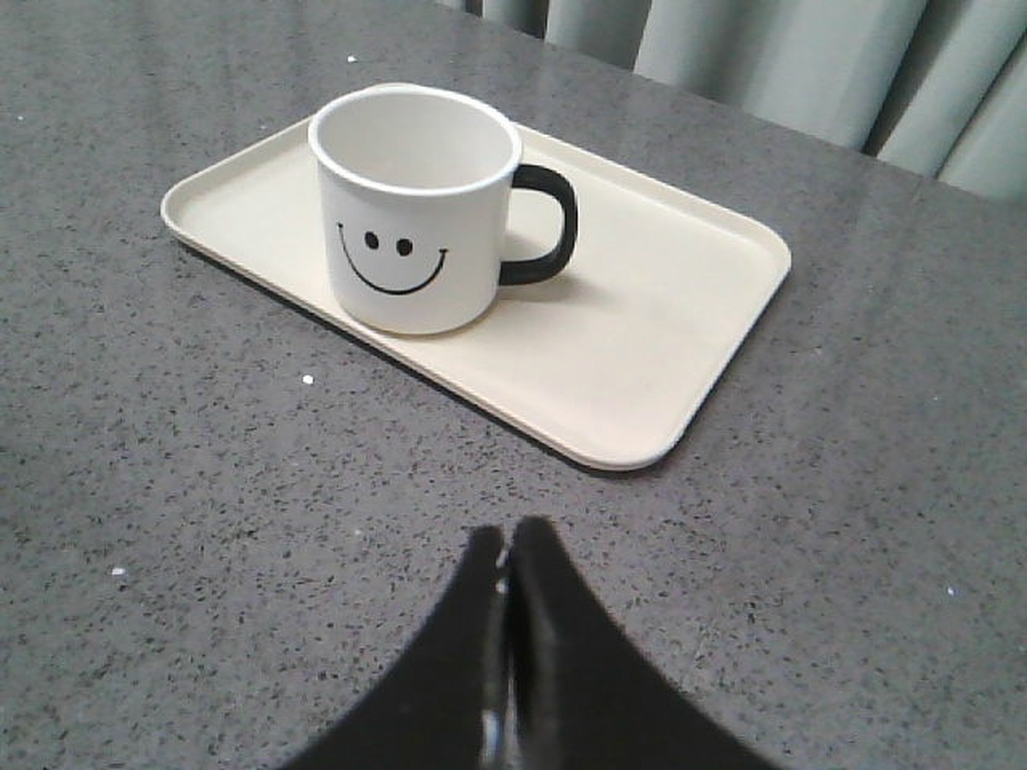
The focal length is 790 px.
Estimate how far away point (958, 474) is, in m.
0.364
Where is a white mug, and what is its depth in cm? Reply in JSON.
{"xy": [419, 164], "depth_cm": 40.5}
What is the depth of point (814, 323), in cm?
43.0
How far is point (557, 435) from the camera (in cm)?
35.2
